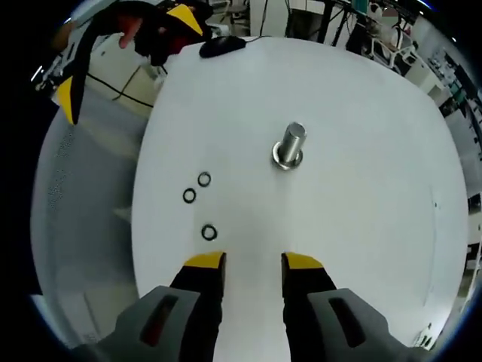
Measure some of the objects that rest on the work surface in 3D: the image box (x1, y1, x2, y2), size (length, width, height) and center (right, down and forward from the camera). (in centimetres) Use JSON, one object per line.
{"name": "silver metal bolt", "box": [272, 122, 307, 170], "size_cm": [3.5, 2.4, 6.5], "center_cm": [4.9, -2.9, 15.5]}

